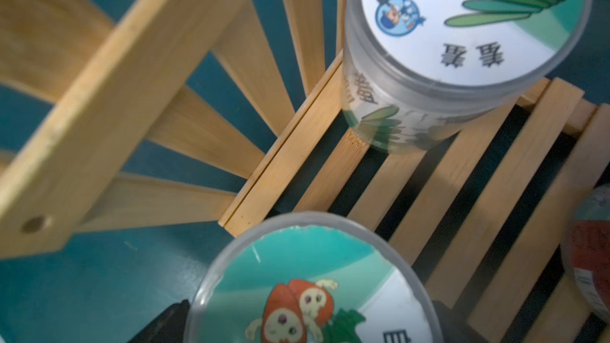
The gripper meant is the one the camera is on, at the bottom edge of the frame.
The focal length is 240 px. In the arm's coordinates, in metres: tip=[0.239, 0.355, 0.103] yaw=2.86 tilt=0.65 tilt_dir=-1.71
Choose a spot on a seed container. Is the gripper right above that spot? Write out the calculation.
Seed container: at (314, 314)
Where the gripper would land: (302, 319)
Offset right in the picture ~ 0.007 m
Offset up in the picture ~ 0.008 m
Picture right, in the arm's axes = (cos(yaw), sin(yaw)) = (cos(2.86), sin(2.86)) = (-0.961, 0.278)
Picture up, in the arm's axes = (-sin(yaw), cos(yaw)) = (-0.278, -0.961)
Move = offset right * picture right + offset up * picture up = 0.007 * (-0.961, 0.278) + 0.008 * (-0.278, -0.961) = (-0.009, -0.006) m
Target = tip + move = (0.239, 0.355) + (-0.009, -0.006) = (0.230, 0.349) m
Length of the move = sqrt((-0.009)**2 + (-0.006)**2) = 0.011 m
Lined up (within 0.02 m)? 0.011 < 0.02, so yes
